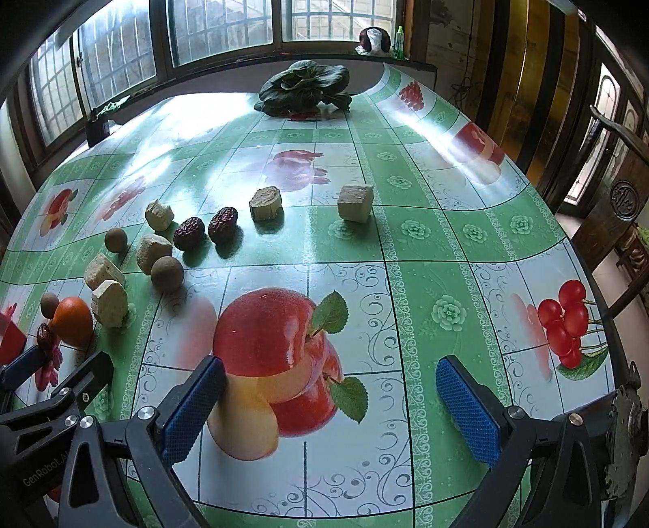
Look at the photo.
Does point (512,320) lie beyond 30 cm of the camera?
no

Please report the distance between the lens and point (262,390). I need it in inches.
4.3 in

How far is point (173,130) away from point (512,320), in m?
0.530 m

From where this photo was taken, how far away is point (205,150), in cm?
27.3 cm

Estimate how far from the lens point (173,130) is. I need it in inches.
12.5 in

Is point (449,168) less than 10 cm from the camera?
no

